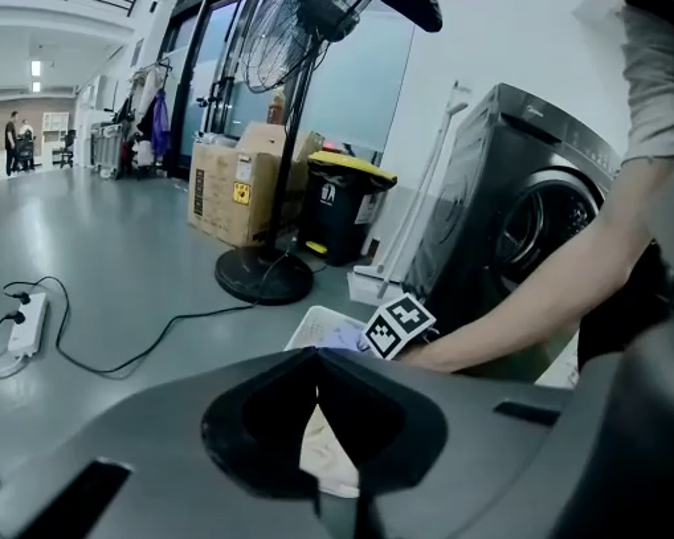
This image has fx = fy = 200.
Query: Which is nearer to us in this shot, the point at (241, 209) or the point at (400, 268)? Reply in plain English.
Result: the point at (241, 209)
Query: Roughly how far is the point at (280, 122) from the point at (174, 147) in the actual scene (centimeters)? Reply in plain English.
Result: Straight line: 182.0 centimeters.
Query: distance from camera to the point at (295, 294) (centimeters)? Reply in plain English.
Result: It's 73.0 centimeters away.
